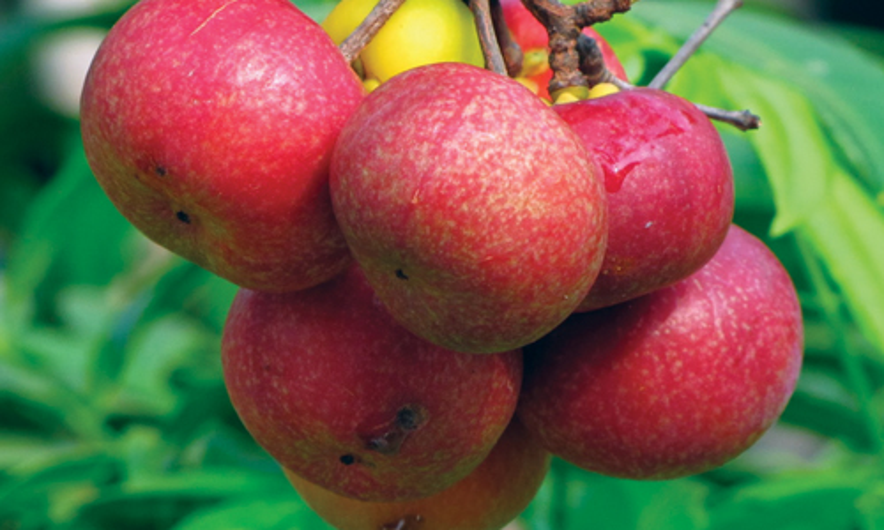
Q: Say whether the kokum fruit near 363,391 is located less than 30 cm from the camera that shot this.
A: yes
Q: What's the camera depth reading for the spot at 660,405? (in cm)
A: 20.7
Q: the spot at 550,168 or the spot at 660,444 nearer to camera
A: spot at 550,168
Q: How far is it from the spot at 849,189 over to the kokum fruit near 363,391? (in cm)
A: 10.5
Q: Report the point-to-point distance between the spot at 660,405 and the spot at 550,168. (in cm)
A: 4.8
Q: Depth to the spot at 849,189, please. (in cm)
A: 25.4
